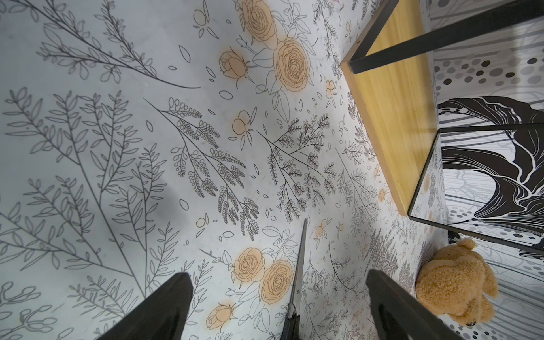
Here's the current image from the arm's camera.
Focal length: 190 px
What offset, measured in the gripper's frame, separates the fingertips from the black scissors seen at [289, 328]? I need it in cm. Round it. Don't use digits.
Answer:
one centimetre to the right, then thirteen centimetres down, then four centimetres forward
